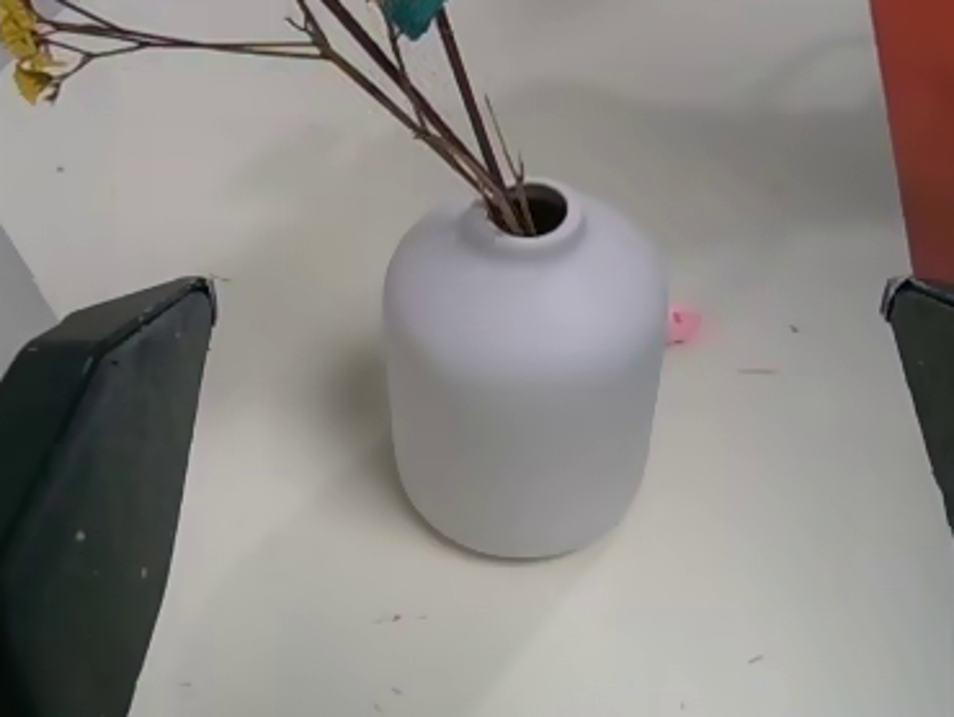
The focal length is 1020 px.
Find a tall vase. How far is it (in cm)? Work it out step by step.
Pixel: (522, 341)
Opposite edges: (388, 370), (658, 370)
Size in pixels = 658 − 388 = 270 px
Physical size ≈ 6.4 cm
Distance from the camera = focal length × physical size / size in pixels = 1020 × 6.4 / 270 = 24.2 cm
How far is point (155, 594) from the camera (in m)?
0.084
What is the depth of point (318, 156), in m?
0.396
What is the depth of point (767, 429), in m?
0.297
